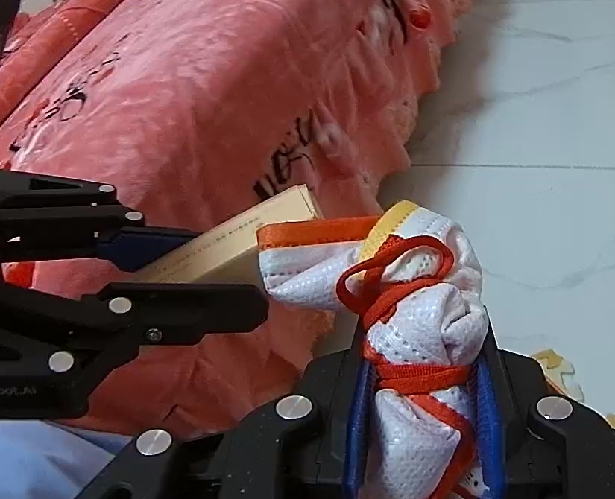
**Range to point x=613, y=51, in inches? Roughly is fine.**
35 inches

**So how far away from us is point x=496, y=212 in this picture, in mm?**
800 millimeters

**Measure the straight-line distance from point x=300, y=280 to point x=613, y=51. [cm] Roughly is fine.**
121 centimeters

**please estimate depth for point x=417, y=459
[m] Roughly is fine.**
0.08 meters

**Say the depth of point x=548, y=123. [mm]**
869 millimeters

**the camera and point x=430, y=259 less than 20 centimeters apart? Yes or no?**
Yes

